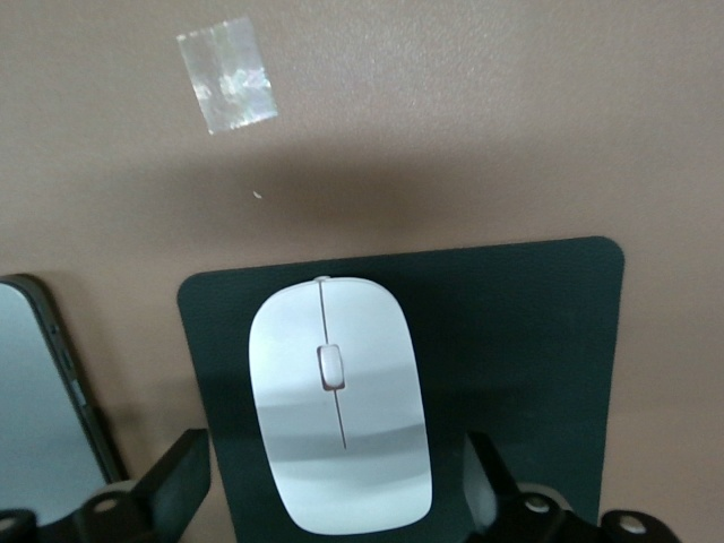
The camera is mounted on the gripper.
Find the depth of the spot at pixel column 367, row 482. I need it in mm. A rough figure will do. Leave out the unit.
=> 167
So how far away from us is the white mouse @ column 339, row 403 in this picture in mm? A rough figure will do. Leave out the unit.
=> 153
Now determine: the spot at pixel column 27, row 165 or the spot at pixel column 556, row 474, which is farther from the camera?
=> spot at pixel column 556, row 474
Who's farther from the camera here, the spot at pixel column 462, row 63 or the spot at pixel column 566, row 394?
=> spot at pixel column 566, row 394
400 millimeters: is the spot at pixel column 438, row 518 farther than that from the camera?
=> No
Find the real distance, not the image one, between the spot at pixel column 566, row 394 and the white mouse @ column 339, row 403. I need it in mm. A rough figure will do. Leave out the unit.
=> 93
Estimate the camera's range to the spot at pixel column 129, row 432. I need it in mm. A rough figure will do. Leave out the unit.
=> 179
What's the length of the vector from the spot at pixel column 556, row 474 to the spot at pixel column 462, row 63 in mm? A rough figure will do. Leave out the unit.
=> 170
